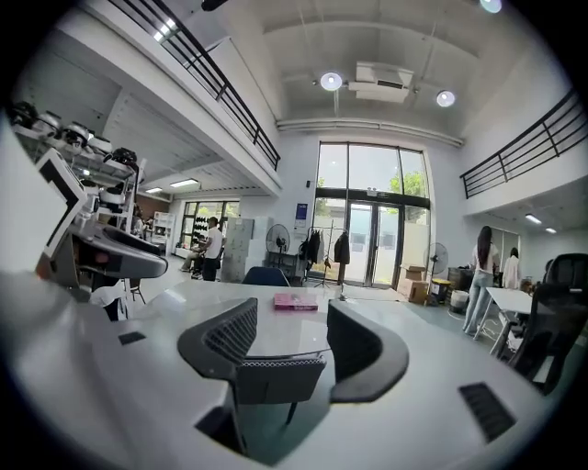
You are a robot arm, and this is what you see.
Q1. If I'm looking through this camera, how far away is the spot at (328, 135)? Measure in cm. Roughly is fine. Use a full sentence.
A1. Looking through the camera, the spot at (328, 135) is about 388 centimetres away.

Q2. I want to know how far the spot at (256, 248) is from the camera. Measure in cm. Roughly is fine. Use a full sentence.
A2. The spot at (256, 248) sits 361 centimetres from the camera.

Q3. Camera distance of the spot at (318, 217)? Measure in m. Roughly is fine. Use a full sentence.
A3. From the lens, the spot at (318, 217) is about 3.92 metres away.

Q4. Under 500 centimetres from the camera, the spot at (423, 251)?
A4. yep

